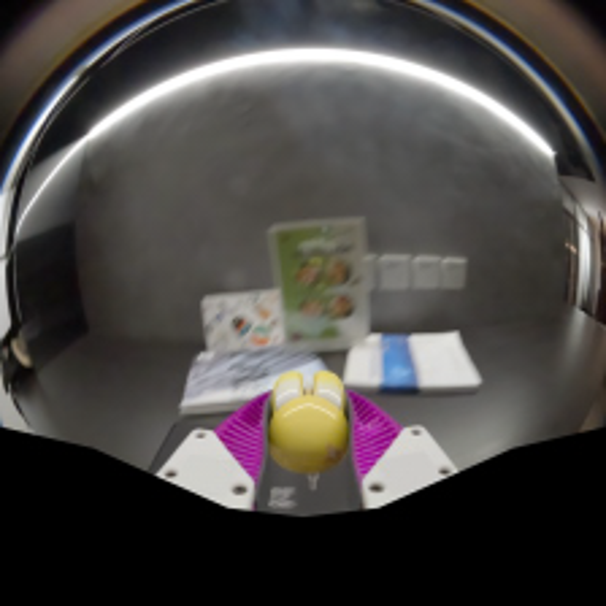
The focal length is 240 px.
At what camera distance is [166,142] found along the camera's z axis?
50.9 cm

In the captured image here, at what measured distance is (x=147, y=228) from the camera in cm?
58.6

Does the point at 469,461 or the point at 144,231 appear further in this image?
the point at 144,231

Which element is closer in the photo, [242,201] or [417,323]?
[242,201]

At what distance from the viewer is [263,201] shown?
57.0 centimetres

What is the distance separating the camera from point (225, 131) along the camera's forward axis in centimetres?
51.0

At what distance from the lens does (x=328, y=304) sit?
1.848ft

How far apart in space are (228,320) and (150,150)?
0.63 m

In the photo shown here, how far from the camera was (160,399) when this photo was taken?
15.72 inches

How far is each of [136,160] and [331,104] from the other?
643 millimetres

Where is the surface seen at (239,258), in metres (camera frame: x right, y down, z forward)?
(-0.171, -0.117, 0.610)

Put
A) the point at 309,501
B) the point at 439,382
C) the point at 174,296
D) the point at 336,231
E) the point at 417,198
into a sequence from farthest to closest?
the point at 174,296, the point at 417,198, the point at 336,231, the point at 439,382, the point at 309,501

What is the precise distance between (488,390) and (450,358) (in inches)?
5.24

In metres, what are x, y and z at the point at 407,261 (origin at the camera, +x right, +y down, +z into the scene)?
(0.283, -0.112, 0.597)

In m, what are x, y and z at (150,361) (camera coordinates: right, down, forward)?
(-0.426, 0.164, 0.542)

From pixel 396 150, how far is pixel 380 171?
9.3 cm

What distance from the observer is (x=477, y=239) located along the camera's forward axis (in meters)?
0.57

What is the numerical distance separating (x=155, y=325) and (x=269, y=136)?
0.68 meters

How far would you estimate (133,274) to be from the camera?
2.050ft

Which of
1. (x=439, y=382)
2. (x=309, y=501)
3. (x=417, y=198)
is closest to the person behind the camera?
(x=309, y=501)

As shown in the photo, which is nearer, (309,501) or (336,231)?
(309,501)

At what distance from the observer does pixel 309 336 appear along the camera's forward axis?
0.59 meters

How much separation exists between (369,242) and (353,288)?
0.14m
